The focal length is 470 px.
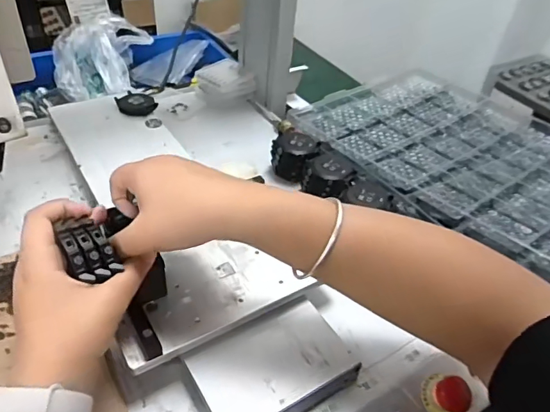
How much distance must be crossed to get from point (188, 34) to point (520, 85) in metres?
1.06

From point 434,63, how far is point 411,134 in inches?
45.82

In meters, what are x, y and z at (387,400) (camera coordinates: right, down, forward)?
(0.093, 0.161, 0.388)

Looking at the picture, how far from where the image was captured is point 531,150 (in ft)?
2.18

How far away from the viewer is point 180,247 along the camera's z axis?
329 mm

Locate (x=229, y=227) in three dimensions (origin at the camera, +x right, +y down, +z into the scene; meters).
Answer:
(-0.032, 0.015, 0.326)

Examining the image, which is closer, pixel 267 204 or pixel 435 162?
pixel 267 204

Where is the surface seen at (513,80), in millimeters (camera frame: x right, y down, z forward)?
(760, -401, 1489)

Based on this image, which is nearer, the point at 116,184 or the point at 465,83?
the point at 116,184

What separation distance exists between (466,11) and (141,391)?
1.59 metres

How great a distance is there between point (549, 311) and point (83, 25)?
89.7 cm

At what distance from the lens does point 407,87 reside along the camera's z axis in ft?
2.60

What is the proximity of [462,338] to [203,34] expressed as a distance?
2.976 feet

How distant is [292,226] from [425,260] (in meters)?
0.09

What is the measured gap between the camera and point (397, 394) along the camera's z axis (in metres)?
0.39

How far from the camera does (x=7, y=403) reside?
0.883 feet

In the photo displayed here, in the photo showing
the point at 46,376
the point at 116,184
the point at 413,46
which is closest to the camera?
the point at 46,376

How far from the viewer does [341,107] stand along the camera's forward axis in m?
0.72

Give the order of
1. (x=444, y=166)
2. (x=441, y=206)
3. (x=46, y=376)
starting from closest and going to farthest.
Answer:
(x=46, y=376), (x=441, y=206), (x=444, y=166)

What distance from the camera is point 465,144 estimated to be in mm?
668

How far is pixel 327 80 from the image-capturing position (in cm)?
108.0

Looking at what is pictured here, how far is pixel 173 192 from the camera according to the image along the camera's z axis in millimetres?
326

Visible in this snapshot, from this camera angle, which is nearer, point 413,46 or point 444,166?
point 444,166
